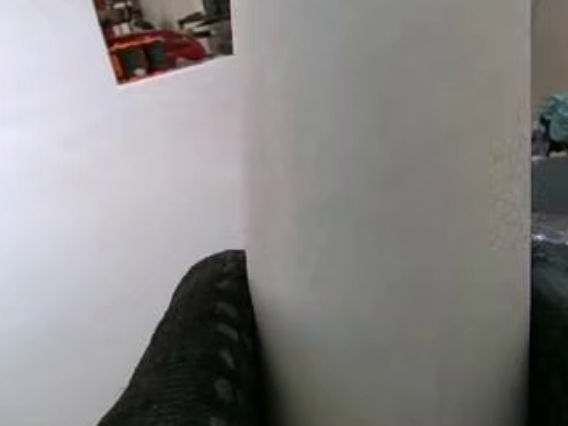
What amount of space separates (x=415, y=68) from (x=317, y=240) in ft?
0.062

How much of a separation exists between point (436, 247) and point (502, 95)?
16mm

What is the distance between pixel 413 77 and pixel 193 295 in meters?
0.035

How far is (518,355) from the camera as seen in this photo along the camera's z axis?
0.240ft

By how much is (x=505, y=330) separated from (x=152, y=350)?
37mm

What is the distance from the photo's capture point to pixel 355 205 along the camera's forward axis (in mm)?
69

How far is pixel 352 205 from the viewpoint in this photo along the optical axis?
6.9 cm

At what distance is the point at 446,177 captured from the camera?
68mm

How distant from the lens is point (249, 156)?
80mm

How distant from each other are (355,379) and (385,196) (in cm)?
1.9

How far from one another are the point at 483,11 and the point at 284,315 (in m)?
0.036

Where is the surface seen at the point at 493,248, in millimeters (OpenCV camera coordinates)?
(21, 4, 71)

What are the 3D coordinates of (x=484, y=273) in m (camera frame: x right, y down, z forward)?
(0.020, 0.006, 0.070)

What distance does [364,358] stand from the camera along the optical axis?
0.231 feet

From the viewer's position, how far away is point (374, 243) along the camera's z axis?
0.069 meters

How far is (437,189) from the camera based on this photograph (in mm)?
68

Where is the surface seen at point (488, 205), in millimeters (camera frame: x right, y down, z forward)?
(20, -1, 70)

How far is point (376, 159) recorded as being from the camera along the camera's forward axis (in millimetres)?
68
